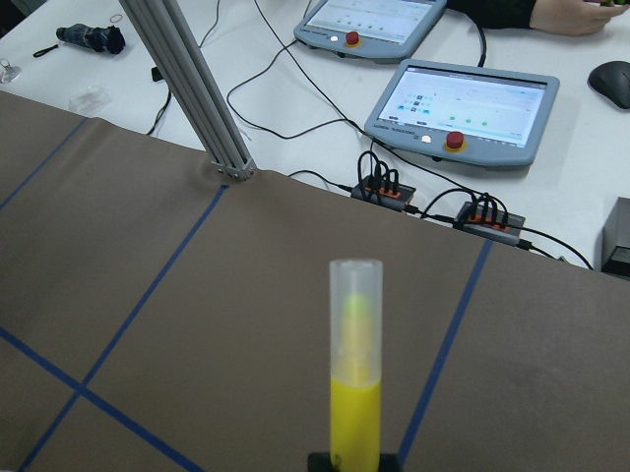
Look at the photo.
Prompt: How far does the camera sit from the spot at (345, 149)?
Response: 891 millimetres.

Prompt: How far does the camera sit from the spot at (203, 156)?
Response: 830 millimetres.

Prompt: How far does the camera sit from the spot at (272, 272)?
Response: 639 millimetres.

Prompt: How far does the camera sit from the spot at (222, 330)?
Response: 601 millimetres.

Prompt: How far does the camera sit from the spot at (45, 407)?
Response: 590 millimetres.

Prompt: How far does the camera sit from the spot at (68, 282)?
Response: 717 millimetres.

